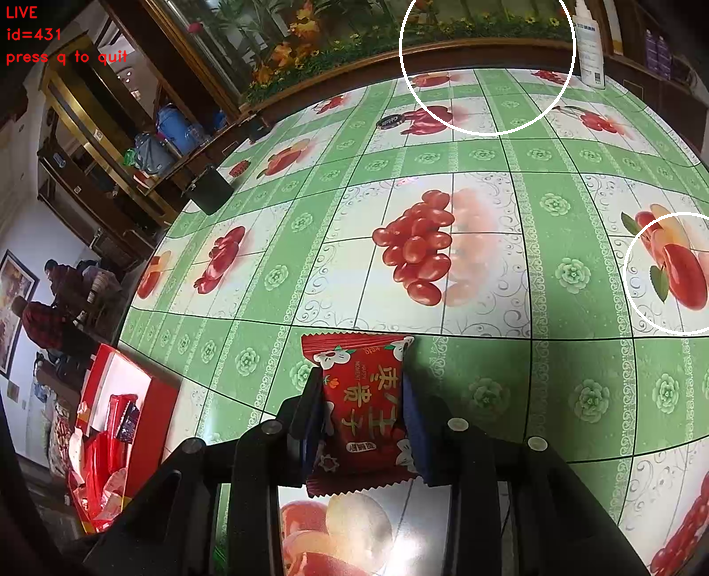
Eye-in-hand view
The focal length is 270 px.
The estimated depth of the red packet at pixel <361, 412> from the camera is 9.7 centimetres.
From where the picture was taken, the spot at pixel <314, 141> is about 33.3 centimetres away.
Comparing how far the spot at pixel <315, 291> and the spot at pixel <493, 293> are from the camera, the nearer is the spot at pixel <493, 293>.
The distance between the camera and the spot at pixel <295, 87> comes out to 90.9 centimetres.
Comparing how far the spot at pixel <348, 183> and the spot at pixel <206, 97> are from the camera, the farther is the spot at pixel <206, 97>.
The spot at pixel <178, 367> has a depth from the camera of 20.5 centimetres.
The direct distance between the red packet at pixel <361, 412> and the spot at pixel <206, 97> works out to 180.0 centimetres.
